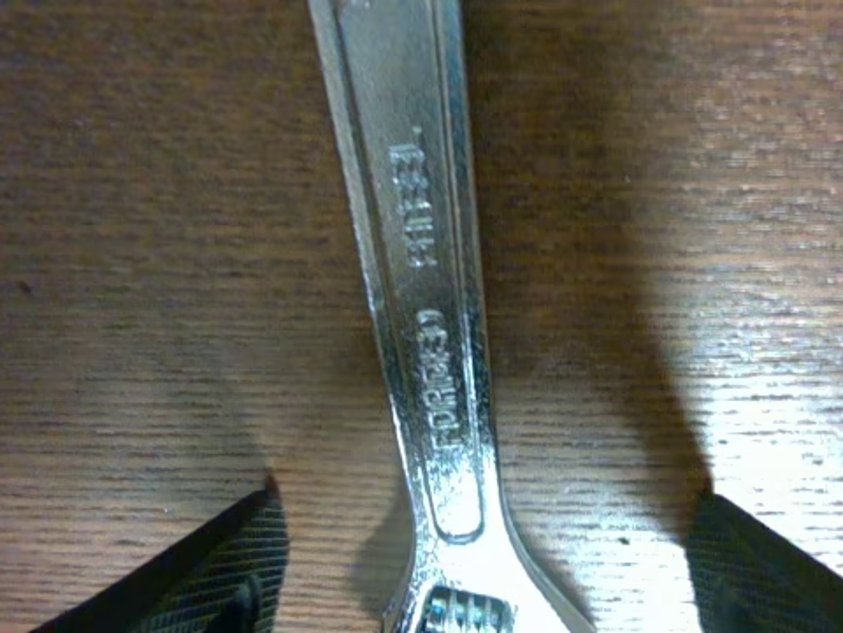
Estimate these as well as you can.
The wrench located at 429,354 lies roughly 33 millimetres from the fingertips.
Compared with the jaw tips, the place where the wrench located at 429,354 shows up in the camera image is higher.
